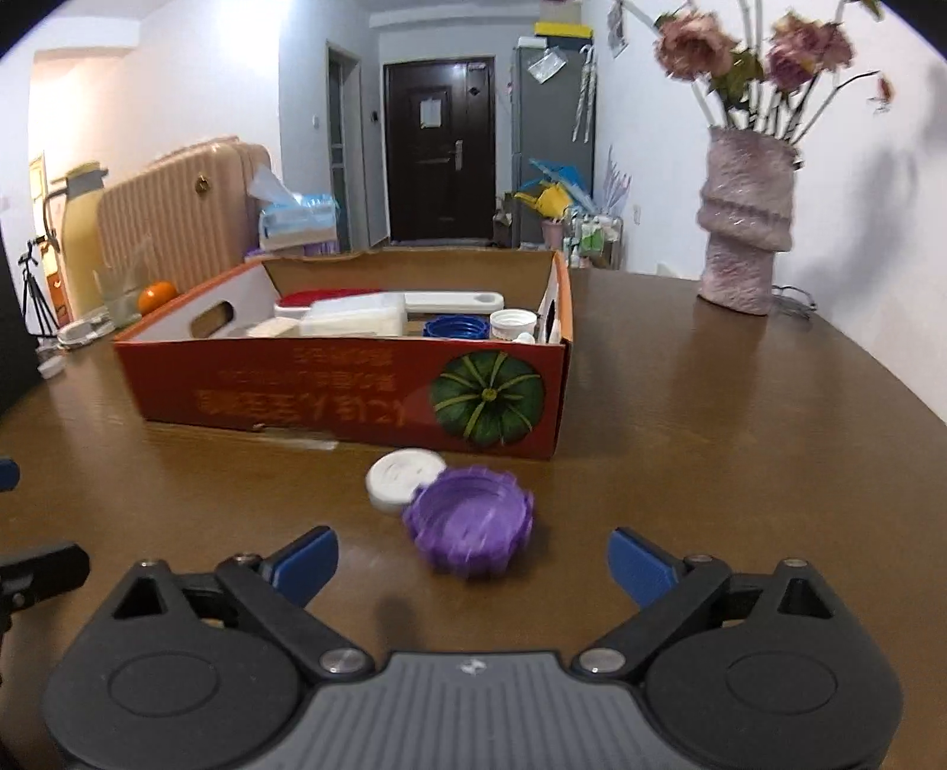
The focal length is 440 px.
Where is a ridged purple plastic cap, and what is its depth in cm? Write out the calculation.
Pixel: (470, 520)
Edge pixels: (405, 506), (530, 535)
Size in pixels = sqrt((530 - 405)**2 + (535 - 506)**2) = 128 px
Physical size ~ 5.4 cm
Distance from the camera = focal length * physical size / size in pixels = 440 * 5.4 / 128 = 18.6 cm
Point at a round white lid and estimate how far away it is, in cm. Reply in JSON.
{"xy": [401, 475], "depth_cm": 22.1}
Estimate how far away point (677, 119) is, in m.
1.065
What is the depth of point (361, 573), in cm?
18.1
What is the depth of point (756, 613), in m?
0.061
